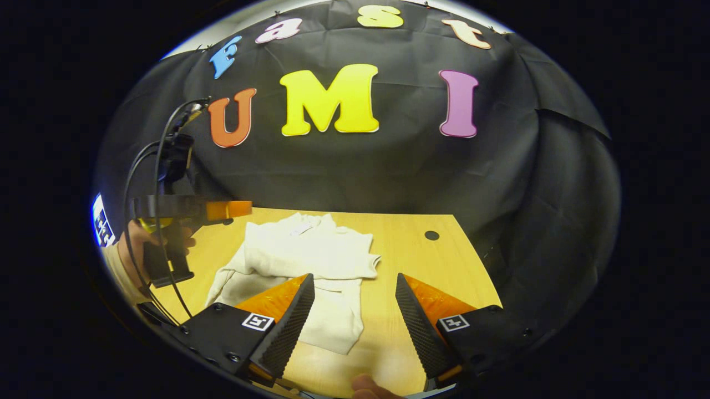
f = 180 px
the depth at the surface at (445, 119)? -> 51.9 cm
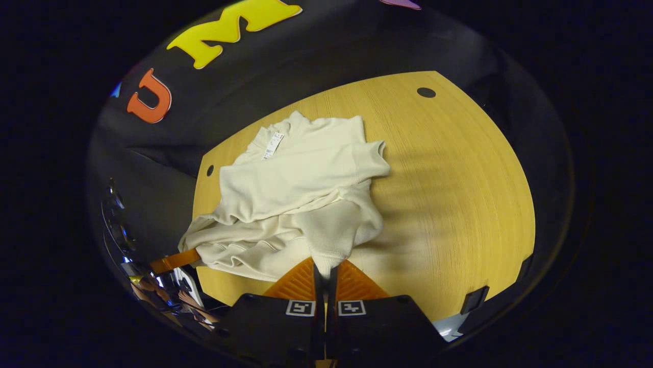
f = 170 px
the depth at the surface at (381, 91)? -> 39.3 cm
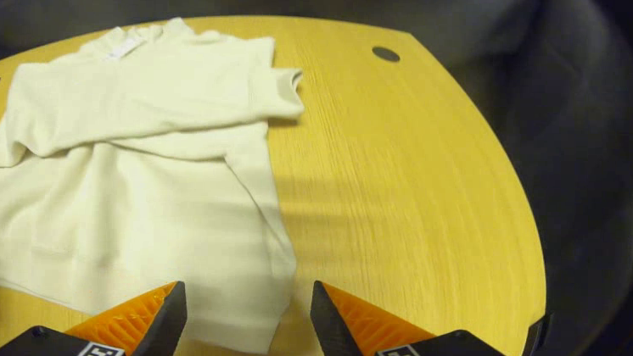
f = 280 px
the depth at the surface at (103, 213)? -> 18.2 cm
